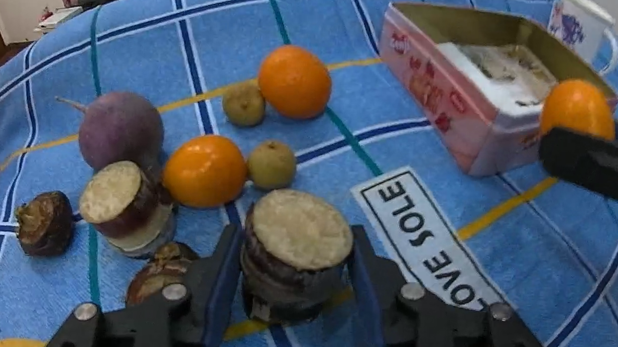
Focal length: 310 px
<question>Set the gripper width for the small brown fruit located at (242, 100): how wide is it, in centimetres?</question>
<answer>2.7</answer>
<question>Which lies at the greater depth: the small brown fruit located at (242, 100) or the pink tin located at (484, 118)?</question>
<answer>small brown fruit</answer>
